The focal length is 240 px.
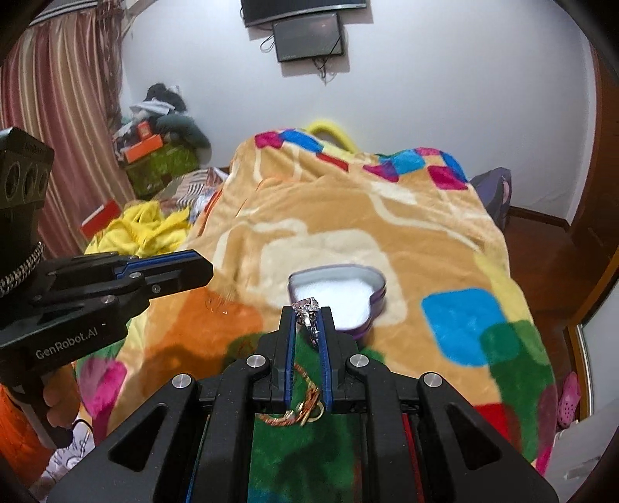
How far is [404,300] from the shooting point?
240mm

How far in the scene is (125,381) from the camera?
0.168m

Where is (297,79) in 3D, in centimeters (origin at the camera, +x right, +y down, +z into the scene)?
(-2.6, -105.7, 114.7)

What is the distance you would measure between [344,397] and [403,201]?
568 millimetres

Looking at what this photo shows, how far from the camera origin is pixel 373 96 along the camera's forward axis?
1098mm

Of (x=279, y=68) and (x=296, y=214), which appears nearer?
(x=296, y=214)

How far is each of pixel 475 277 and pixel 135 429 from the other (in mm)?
323

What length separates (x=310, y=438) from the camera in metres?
0.141

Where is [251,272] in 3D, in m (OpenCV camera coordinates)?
(-0.066, 0.021, 0.307)

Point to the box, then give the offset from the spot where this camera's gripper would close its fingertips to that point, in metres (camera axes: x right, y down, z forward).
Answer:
(380, 296), offset (0.075, 0.002, 0.089)

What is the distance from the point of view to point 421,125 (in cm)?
111.5

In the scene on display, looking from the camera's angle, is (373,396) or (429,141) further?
(429,141)

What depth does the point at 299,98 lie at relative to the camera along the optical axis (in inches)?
48.53

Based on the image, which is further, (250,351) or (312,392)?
(250,351)

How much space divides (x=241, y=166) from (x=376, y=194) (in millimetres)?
454

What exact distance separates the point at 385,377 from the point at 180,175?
183.8 cm

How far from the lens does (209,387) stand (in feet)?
0.213

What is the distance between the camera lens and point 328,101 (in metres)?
1.200
